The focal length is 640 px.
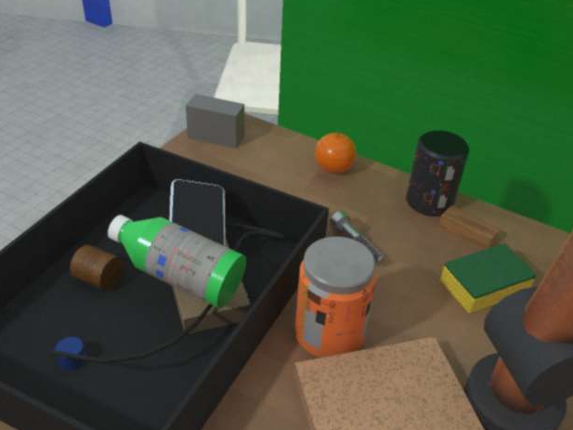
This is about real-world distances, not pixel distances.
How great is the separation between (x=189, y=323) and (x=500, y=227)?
19.07 inches

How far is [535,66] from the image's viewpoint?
3.472ft

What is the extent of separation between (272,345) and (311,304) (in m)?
0.10

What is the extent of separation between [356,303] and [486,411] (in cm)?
17.7

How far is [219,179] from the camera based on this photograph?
89.1cm

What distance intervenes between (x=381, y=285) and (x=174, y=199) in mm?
292

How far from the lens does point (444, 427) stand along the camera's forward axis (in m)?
0.65

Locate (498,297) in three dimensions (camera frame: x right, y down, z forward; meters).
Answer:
(0.273, 0.106, 0.807)

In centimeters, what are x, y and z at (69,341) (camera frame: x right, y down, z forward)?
(-24.1, 14.0, 71.3)

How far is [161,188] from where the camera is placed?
96.0cm

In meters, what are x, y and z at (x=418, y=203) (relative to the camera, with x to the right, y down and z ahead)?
(0.196, -0.017, 0.940)

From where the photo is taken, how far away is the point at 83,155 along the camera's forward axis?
2443mm

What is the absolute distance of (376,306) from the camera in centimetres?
80.6

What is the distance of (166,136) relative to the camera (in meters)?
2.57

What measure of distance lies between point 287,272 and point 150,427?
9.03 inches

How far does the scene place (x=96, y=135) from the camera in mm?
2551

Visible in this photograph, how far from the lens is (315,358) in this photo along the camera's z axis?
711mm
